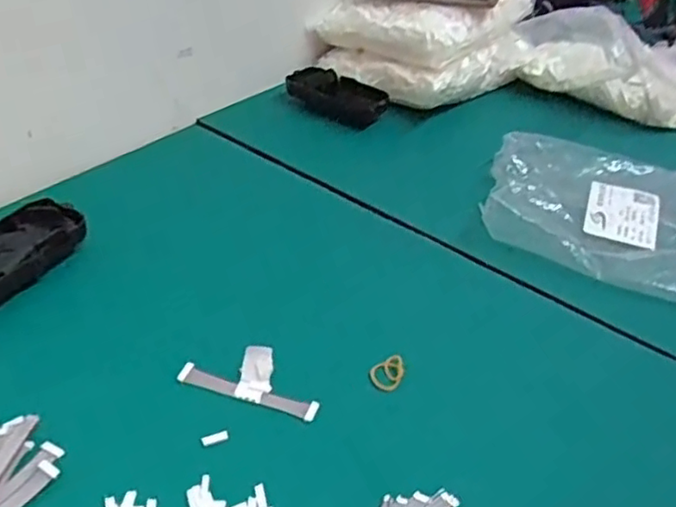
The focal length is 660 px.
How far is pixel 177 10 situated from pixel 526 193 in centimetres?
36.5

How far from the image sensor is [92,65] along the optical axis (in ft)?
2.095

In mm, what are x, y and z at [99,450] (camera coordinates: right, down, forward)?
(-129, 108, 371)

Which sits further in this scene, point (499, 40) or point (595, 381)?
point (499, 40)

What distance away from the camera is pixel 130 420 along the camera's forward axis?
387mm

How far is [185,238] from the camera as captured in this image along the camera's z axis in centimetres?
55.3

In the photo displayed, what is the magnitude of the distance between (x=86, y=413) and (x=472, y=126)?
492 mm

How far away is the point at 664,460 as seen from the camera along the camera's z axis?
48.7cm

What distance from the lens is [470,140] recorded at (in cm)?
68.9

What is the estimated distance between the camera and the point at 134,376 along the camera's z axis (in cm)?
42.3

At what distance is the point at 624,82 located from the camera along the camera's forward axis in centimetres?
68.4

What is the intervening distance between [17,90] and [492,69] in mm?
489

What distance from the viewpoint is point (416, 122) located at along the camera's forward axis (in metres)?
0.698

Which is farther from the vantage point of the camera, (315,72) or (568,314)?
(315,72)

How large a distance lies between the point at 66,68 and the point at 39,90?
0.105 ft

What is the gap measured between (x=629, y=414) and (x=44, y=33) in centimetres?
60.6

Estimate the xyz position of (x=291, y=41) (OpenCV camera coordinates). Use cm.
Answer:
(-4.9, -23.1, 72.5)

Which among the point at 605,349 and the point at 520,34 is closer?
the point at 605,349

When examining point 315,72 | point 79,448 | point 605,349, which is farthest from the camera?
point 315,72

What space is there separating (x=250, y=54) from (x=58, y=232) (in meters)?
0.289

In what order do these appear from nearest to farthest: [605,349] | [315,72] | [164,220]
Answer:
[605,349] < [164,220] < [315,72]

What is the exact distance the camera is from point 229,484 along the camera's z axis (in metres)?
0.361

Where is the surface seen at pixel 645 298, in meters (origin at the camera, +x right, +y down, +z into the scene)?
(0.237, 0.035, 0.487)
